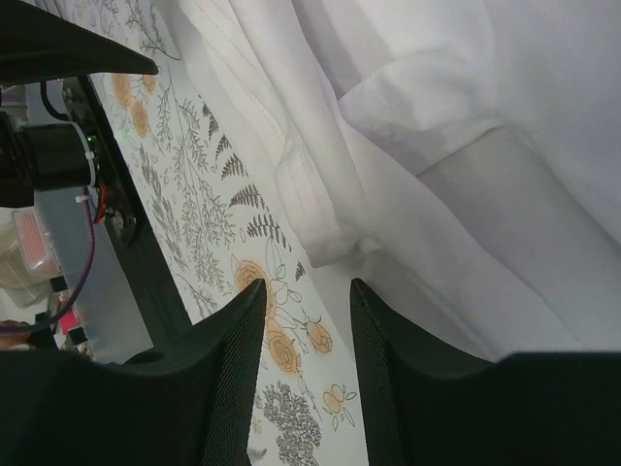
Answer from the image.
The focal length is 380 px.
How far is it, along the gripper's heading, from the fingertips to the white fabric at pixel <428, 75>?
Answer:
Moving straight along its axis, the tool tip reaches the level of the white fabric at pixel <428, 75> after 3.0 cm.
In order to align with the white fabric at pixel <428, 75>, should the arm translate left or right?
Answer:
Horizontally, the white fabric at pixel <428, 75> is offset from the gripper to the right.
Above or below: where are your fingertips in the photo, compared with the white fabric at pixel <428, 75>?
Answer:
In the photo, the fingertips are below the white fabric at pixel <428, 75>.
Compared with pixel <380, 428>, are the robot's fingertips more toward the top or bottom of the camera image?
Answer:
The robot's fingertips are nearer the top of the camera image than pixel <380, 428>.
